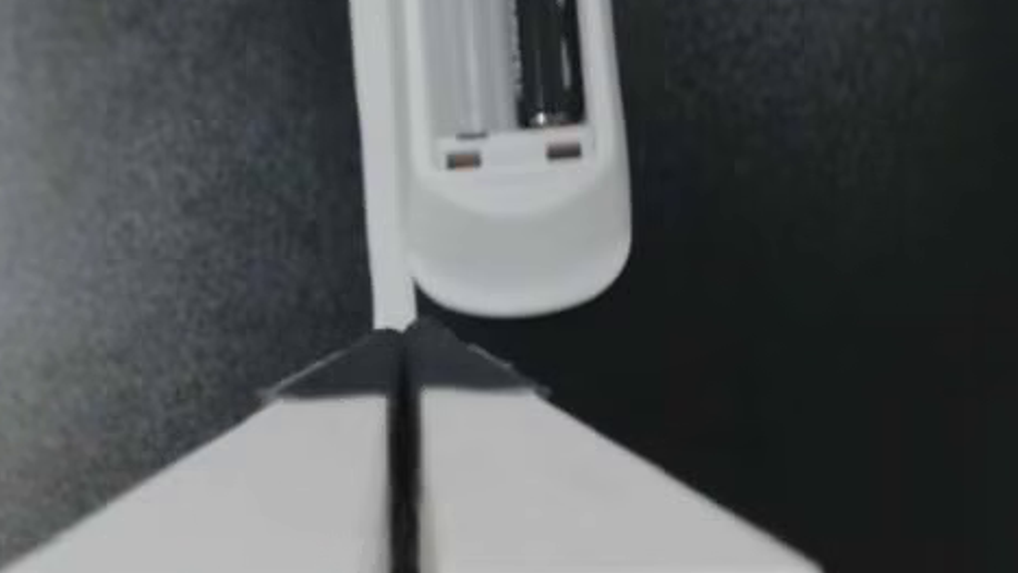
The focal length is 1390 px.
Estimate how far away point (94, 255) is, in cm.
29.9
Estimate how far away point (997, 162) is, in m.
0.29
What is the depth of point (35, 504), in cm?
29.6
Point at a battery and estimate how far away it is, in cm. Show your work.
Pixel: (548, 79)
Edge pixels: (509, 7), (574, 2)
Size in the image = sqrt((574 - 509)**2 + (7 - 2)**2) = 65 px
True size ~ 1.3 cm
Depth = focal length * true size / size in the image = 1390 * 1.3 / 65 = 27.8 cm
